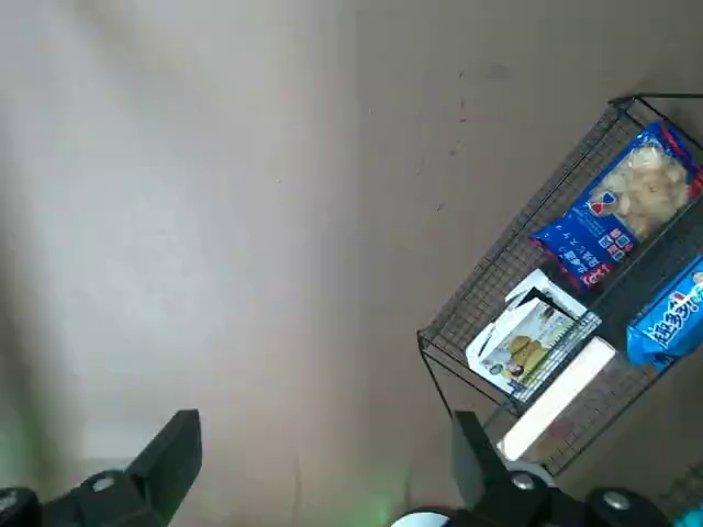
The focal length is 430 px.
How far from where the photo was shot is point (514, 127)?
21.53 inches

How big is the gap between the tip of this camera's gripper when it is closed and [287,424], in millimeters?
580

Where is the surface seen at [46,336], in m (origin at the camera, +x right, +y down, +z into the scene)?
(-0.506, 0.118, 0.697)

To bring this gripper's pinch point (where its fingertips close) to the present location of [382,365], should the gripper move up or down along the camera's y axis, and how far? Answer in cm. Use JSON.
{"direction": "down", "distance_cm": 9.7}

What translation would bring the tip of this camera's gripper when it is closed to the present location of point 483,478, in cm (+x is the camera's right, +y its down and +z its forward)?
(4.1, -0.2, -5.1)

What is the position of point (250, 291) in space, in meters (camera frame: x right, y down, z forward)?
(-0.153, 0.039, 0.640)

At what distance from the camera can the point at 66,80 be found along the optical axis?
0.591 meters

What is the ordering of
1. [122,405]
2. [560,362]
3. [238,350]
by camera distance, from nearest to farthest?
[560,362] → [238,350] → [122,405]

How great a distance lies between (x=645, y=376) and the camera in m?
0.440

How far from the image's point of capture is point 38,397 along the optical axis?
72.8cm

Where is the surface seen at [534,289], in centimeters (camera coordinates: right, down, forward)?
(23.5, 3.1, 55.0)

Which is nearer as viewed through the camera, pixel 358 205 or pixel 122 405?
pixel 358 205

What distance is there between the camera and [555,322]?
0.544 metres

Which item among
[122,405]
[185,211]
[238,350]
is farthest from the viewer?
[122,405]

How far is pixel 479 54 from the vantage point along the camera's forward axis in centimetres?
53.0

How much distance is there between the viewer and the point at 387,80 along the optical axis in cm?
54.8

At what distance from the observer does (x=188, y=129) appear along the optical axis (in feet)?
1.936

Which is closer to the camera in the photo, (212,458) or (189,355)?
(189,355)

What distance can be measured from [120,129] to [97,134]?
0.037 meters

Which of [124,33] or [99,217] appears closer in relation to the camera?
[124,33]

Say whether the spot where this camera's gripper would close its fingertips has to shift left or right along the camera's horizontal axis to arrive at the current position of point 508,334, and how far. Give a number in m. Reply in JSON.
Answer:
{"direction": "right", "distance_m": 0.208}

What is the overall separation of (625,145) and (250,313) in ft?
1.842

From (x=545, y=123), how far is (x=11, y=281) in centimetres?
83.4

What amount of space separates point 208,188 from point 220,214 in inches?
1.60

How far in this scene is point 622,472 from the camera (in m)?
0.648

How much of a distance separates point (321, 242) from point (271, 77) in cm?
23.0

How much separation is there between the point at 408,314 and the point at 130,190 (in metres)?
0.446
